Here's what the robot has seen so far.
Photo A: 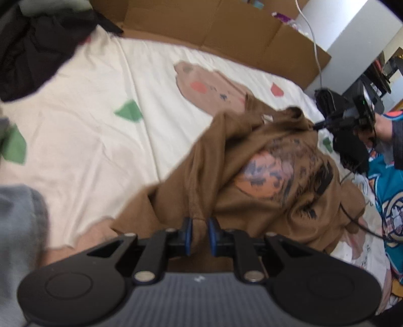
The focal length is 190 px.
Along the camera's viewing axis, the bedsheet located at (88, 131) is 22.1 centimeters out.
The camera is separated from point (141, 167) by 23.0 centimeters.
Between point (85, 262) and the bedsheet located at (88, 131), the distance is 22.0 centimeters.
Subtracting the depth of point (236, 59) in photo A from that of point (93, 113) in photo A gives -33.0 centimeters.
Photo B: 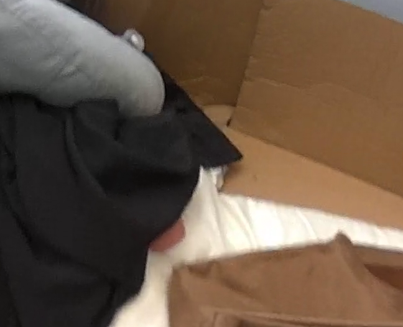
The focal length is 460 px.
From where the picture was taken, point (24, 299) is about 29.7 centimeters away.
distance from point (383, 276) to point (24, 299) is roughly 35.1 centimeters
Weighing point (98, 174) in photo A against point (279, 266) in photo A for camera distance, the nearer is point (279, 266) in photo A.
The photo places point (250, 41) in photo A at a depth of 50.3 centimeters.
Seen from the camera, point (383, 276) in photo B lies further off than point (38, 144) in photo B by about 9.1 centimeters.
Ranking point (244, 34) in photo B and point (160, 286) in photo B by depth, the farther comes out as point (244, 34) in photo B.
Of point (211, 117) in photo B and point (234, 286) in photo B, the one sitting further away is point (211, 117) in photo B.
